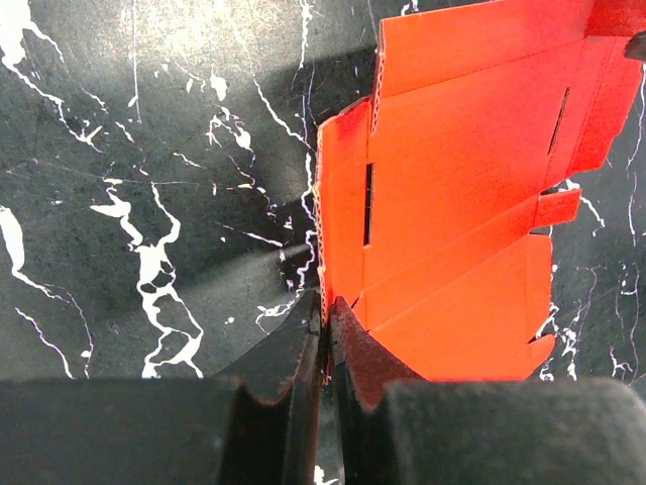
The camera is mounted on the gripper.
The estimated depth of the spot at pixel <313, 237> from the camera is 20.4 cm.
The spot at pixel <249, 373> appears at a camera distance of 7.9 cm.
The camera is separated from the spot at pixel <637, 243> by 28.9 cm.
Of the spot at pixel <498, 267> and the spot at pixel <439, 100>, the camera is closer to the spot at pixel <439, 100>.
